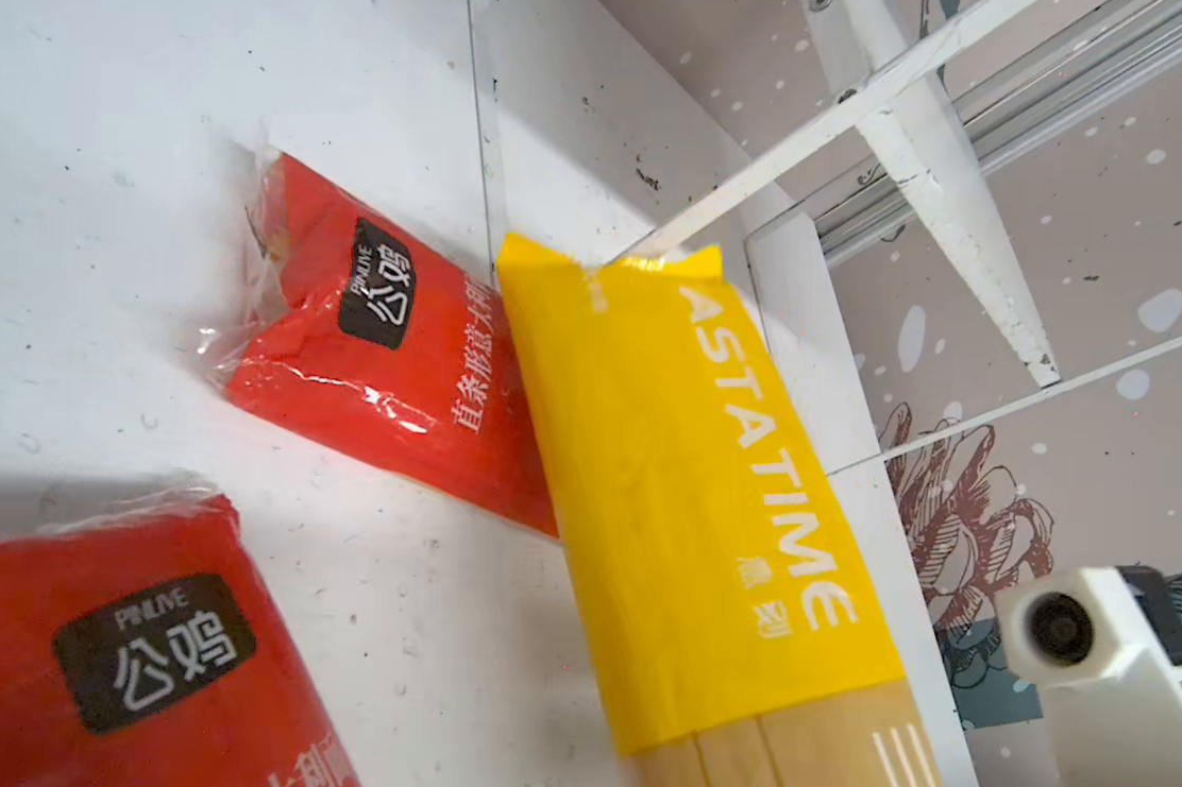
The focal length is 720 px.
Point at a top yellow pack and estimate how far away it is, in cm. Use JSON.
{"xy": [729, 609], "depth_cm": 18.9}
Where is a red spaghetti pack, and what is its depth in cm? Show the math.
Pixel: (382, 370)
Endpoints: (363, 460), (448, 261)
Span in pixels = √((448 - 363)² + (460 - 261)²) = 216 px
Real span ≈ 7.1 cm
Depth = focal length × real span / span in pixels = 720 × 7.1 / 216 = 23.7 cm
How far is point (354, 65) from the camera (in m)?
0.295
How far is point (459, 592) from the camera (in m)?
0.248
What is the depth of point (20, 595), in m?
0.123
